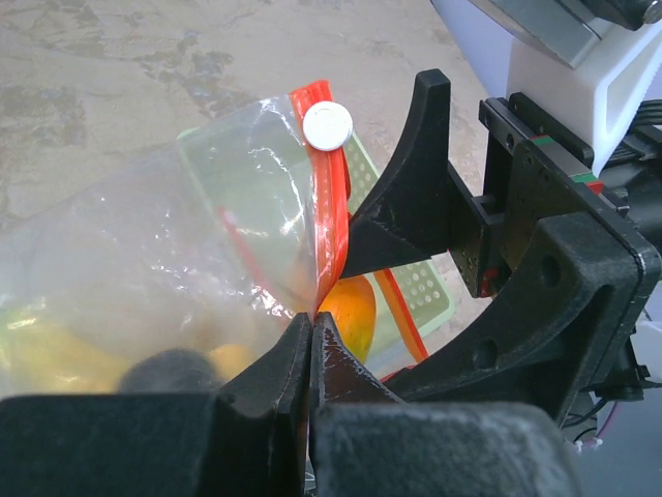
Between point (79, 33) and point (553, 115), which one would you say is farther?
point (79, 33)

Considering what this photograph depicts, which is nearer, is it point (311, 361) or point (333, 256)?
point (311, 361)

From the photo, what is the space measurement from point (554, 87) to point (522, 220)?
43 millimetres

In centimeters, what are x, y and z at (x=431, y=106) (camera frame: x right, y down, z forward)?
(4.2, -6.3, 17.5)

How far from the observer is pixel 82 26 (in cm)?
49.2

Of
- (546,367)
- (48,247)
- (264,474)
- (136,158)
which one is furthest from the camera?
(136,158)

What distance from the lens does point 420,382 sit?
0.134 meters

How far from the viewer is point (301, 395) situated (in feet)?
0.270

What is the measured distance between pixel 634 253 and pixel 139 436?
9.9 cm

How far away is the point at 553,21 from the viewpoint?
0.108 metres

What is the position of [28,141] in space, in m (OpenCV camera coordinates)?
(-0.322, -0.116, 0.415)

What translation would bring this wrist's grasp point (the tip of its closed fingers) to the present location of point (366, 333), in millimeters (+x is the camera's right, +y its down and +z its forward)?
(26, 23, 89)

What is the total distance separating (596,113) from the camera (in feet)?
0.379

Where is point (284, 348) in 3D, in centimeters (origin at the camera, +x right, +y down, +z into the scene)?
(-1.3, 2.5, 10.4)

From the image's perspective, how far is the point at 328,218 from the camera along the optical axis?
0.130 meters

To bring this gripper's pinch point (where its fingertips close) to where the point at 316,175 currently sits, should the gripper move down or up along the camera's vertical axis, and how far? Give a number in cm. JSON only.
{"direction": "up", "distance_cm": 5.0}

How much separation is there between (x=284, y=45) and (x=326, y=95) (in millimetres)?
565

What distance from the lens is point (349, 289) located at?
0.236 metres

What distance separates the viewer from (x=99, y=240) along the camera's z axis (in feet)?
1.321

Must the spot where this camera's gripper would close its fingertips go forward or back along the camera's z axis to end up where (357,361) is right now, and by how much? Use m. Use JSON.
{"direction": "back", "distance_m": 0.053}

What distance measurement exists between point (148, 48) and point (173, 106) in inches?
3.70

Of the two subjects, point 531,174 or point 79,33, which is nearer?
point 531,174

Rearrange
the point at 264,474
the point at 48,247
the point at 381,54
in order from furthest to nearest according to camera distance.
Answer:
the point at 381,54
the point at 48,247
the point at 264,474

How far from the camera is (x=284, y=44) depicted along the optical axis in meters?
0.624

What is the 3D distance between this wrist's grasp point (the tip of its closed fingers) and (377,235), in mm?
80

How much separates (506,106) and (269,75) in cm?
50.1

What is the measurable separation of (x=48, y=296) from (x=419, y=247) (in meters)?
0.350
